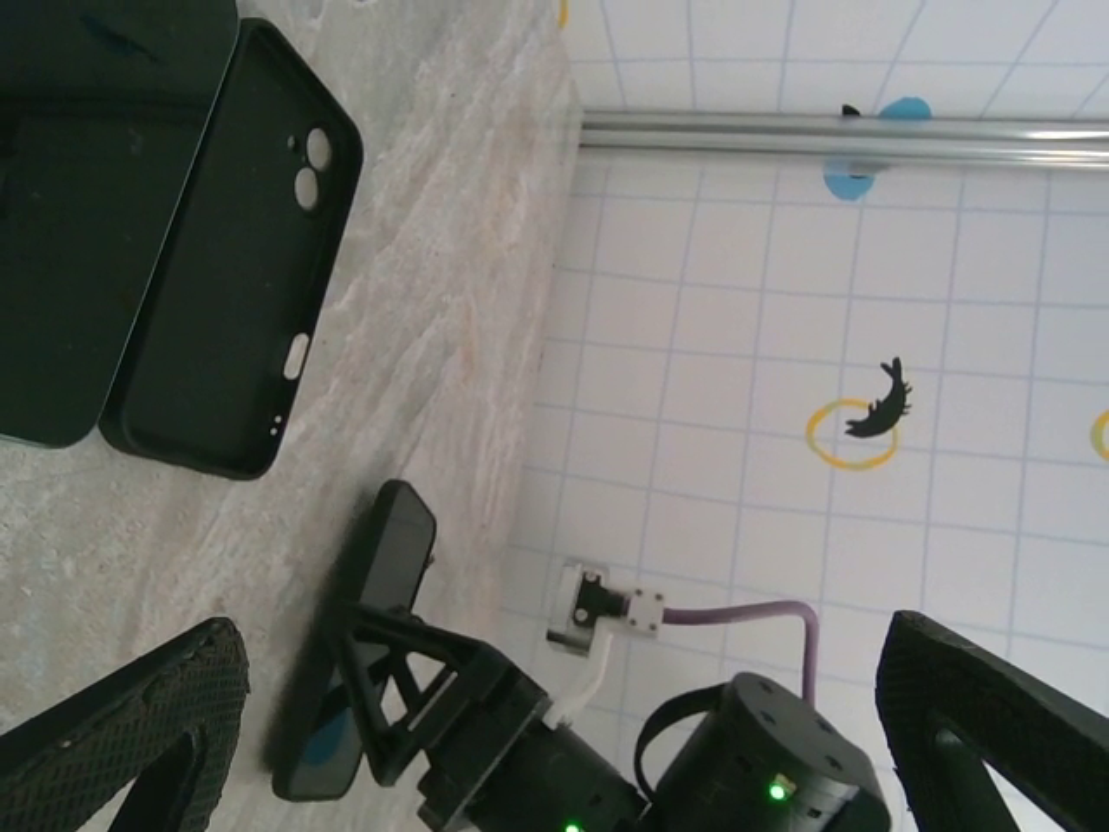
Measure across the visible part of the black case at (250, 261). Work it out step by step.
Real span: about 15.1 cm
Opposite edges: (179, 463), (315, 78)
Span in the image = sqrt((315 - 179)^2 + (463 - 78)^2) = 408 px
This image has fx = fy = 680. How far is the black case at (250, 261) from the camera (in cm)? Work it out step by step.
Depth = focal length * real span / span in the image = 680 * 15.1 / 408 = 25.2 cm
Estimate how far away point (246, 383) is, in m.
0.250
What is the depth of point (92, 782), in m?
0.066
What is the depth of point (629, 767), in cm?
62.8
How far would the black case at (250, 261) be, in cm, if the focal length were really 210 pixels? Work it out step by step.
Depth = focal length * real span / span in the image = 210 * 15.1 / 408 = 7.8 cm
